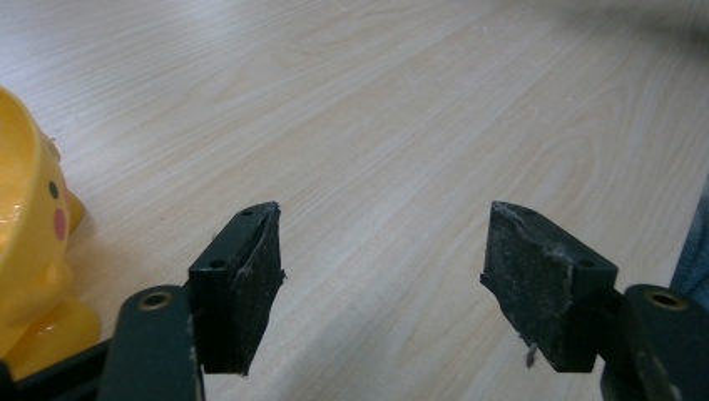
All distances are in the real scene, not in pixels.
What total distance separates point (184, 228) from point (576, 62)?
30.2 cm

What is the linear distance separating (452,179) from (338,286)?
0.086 metres

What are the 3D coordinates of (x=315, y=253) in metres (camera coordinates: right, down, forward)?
(-0.017, 0.023, 0.158)

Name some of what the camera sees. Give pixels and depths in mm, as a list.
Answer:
- bowl (25, 251): 95 mm

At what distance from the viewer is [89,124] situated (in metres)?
0.205

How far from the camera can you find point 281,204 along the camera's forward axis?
0.175 meters

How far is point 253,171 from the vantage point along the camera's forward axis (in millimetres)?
188

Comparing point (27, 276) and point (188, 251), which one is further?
point (188, 251)

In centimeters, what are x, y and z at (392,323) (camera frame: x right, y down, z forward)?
(1.4, 4.7, 14.0)

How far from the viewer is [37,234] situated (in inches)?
3.89

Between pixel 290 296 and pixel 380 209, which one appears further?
pixel 380 209

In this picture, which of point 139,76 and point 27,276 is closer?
point 27,276

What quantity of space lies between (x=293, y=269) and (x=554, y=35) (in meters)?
0.305

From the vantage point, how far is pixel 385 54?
0.898ft

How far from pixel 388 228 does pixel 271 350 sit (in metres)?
0.073

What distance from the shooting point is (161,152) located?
0.633ft

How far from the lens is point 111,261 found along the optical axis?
5.91 inches

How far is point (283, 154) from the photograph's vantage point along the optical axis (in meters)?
0.197
